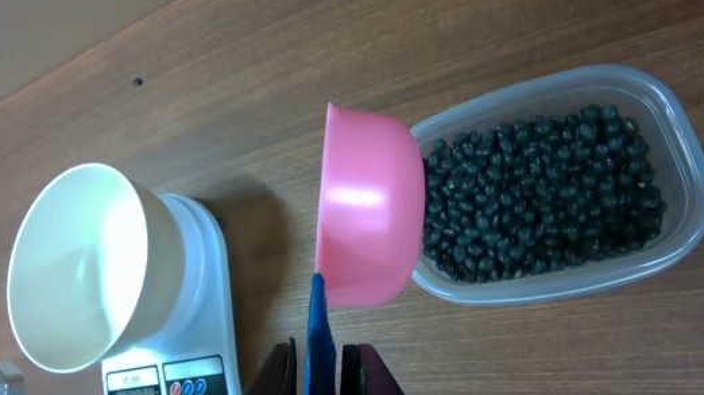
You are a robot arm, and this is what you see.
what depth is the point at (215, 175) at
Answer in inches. 17.0
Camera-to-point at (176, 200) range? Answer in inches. 15.9
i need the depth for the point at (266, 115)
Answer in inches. 16.7
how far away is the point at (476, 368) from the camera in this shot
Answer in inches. 12.1
